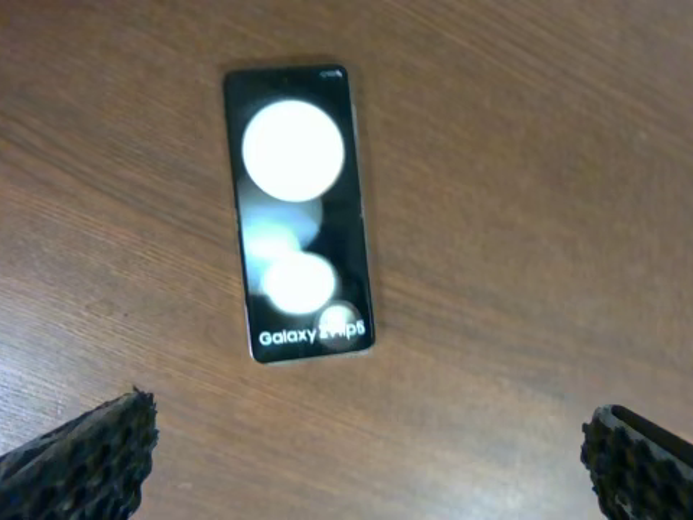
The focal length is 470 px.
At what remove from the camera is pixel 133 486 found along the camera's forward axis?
9.1 cm

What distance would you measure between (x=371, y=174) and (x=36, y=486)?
23.5 cm

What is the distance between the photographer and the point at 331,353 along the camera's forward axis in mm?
273

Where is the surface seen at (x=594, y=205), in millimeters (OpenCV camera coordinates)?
(157, -34, 285)

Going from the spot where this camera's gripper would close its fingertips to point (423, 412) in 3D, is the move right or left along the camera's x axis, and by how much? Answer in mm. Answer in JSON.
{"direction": "right", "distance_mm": 41}

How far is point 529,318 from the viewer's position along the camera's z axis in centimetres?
28.4

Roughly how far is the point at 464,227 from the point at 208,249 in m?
0.15

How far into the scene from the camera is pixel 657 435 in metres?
0.07

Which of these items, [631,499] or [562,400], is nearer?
[631,499]

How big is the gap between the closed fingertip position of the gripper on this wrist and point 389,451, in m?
0.20

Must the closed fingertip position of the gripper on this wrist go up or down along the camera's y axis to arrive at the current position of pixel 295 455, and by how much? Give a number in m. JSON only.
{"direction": "down", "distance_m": 0.081}

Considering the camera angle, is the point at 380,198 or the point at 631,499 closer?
the point at 631,499

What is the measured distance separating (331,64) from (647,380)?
0.28 metres

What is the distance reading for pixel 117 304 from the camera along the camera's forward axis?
0.27 m

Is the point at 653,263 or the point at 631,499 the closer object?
the point at 631,499

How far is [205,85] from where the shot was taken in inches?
10.87

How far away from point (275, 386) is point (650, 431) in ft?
0.74

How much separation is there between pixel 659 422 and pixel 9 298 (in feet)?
1.31

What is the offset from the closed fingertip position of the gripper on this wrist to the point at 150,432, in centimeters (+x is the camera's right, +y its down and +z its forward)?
(-4.6, 0.1, 0.3)

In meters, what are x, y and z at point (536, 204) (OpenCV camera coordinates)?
(0.118, -0.035, 0.284)

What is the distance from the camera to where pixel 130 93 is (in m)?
0.27

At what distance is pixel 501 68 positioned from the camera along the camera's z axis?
11.13 inches

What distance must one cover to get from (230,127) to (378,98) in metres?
0.09

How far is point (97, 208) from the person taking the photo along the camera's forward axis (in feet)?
0.90

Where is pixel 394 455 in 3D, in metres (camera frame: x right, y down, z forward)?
(0.029, 0.118, 0.281)
